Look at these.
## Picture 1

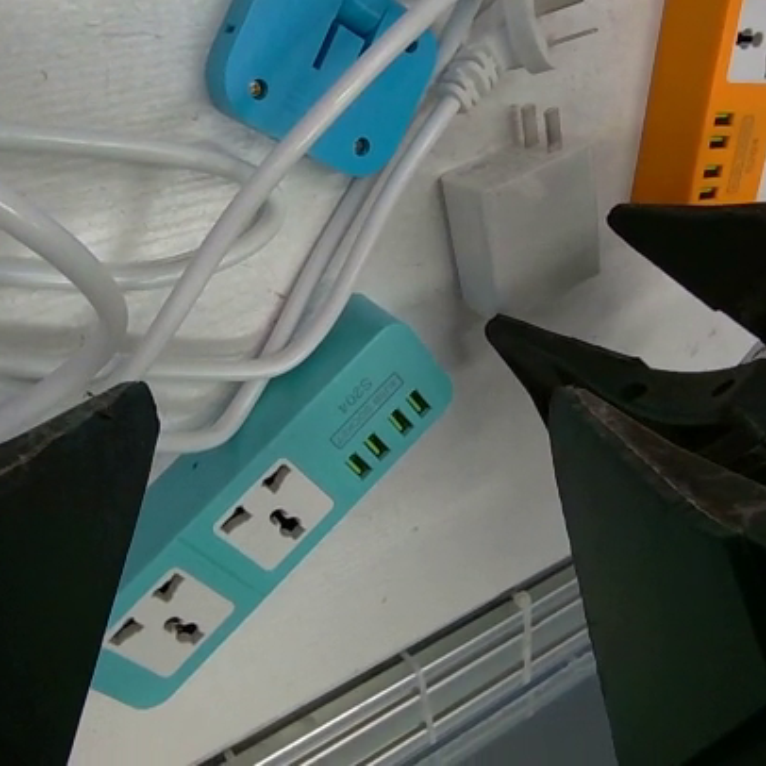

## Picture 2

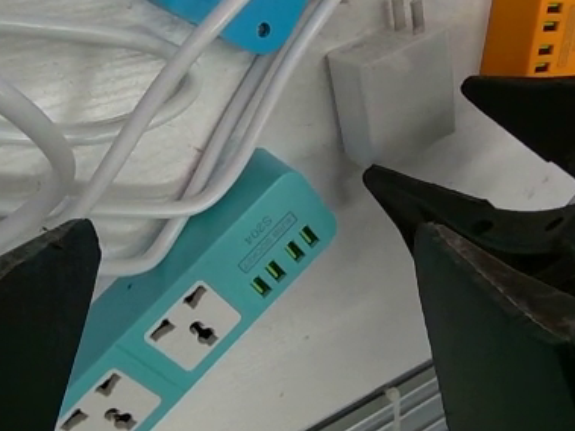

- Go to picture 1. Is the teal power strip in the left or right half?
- left
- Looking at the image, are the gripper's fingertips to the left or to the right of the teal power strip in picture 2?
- right
